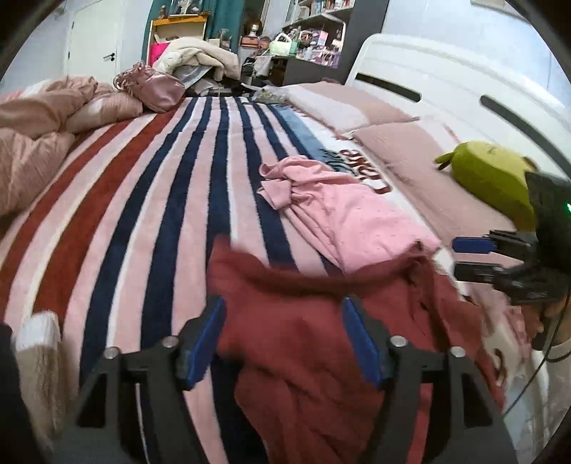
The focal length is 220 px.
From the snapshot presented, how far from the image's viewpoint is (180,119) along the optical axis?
0.590 meters

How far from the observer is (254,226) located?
30.0 cm

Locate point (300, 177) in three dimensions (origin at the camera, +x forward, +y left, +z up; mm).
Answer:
(310, -23, 93)

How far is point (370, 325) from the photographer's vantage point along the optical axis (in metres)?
0.083

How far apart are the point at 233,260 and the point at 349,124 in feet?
2.281

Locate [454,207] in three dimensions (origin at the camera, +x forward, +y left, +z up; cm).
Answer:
(35.2, -35.4, 7.1)

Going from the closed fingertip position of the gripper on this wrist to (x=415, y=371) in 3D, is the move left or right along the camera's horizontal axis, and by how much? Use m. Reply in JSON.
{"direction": "right", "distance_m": 0.043}

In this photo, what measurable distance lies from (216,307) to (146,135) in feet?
2.022

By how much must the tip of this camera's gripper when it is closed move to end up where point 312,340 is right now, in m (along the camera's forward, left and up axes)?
(0.042, -0.024, -0.049)

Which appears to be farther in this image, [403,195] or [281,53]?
[281,53]

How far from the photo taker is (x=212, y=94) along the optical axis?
1.287 meters

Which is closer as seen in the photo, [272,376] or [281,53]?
[272,376]

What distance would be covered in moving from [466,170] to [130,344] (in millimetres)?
679

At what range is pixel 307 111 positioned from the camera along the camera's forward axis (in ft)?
2.687

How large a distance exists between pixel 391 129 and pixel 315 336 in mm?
682

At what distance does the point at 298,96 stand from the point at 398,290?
99.4cm

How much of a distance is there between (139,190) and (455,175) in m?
0.700

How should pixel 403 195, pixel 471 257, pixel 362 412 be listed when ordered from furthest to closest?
pixel 403 195 > pixel 471 257 > pixel 362 412

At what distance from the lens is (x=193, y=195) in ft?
1.061

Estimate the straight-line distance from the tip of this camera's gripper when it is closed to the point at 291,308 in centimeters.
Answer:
7.5

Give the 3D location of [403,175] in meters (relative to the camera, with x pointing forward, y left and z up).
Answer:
(0.466, -0.294, 0.163)

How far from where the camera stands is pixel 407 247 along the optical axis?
0.245m

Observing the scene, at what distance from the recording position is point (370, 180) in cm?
47.4

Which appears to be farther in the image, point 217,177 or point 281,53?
point 281,53

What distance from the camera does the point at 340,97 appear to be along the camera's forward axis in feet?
2.655

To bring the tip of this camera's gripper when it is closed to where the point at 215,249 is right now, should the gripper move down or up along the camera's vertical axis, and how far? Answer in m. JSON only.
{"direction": "up", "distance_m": 0.026}

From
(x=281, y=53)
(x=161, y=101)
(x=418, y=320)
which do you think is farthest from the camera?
(x=281, y=53)
